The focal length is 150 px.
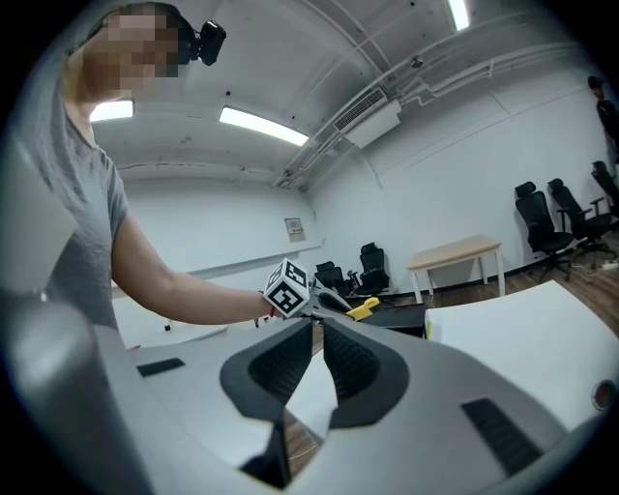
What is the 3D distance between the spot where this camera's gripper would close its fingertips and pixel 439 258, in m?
1.705

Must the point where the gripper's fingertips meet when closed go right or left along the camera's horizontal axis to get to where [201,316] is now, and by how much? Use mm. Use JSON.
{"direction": "left", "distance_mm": 201}

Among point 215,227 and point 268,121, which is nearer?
point 268,121

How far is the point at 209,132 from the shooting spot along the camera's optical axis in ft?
4.849

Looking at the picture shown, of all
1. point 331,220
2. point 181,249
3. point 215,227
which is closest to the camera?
point 181,249

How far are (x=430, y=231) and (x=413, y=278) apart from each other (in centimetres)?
106.6

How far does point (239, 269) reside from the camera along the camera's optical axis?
2190 millimetres

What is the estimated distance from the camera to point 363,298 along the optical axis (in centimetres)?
277.1

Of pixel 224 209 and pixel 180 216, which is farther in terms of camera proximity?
pixel 224 209

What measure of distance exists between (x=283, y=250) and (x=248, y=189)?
137.7 centimetres

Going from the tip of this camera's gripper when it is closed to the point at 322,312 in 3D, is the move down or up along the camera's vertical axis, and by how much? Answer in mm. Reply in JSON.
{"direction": "down", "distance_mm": 73}

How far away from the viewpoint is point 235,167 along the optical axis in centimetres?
201.2

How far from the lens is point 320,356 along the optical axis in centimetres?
45.7

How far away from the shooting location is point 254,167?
7.372 feet

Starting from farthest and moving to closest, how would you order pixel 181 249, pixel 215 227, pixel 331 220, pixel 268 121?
pixel 331 220, pixel 215 227, pixel 181 249, pixel 268 121

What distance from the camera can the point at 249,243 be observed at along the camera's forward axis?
92.64 inches

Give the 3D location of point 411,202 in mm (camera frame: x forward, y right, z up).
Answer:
(1963, 1539, 685)

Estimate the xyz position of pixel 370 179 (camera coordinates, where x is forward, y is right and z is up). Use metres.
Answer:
(2.347, 1.038, 1.190)

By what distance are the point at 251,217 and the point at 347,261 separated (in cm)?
205.4

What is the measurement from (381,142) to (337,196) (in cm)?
131.6

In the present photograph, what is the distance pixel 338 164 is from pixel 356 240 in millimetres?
1569

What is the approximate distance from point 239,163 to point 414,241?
3.075m

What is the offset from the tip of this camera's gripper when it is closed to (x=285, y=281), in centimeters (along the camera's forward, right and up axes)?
(13.0, -3.6, -0.5)

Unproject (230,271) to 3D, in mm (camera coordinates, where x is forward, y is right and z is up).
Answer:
(2094, -1266, -382)

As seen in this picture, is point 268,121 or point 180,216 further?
point 180,216

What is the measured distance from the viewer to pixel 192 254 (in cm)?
176.4

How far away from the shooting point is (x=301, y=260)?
298.1 cm
